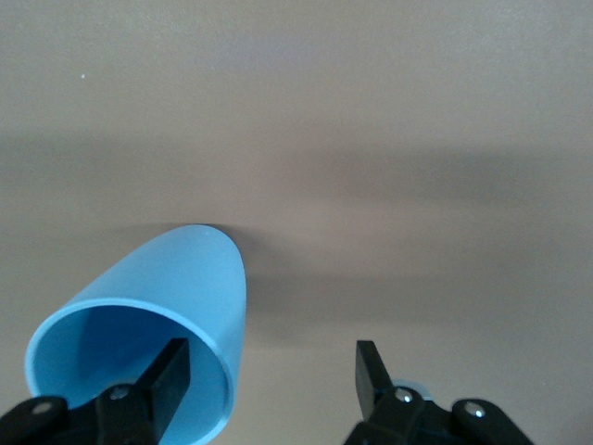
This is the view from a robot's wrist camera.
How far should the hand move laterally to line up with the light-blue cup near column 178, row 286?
I'd say 37 mm left.
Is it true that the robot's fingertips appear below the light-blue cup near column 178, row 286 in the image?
Yes.
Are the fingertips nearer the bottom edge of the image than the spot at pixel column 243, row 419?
No.
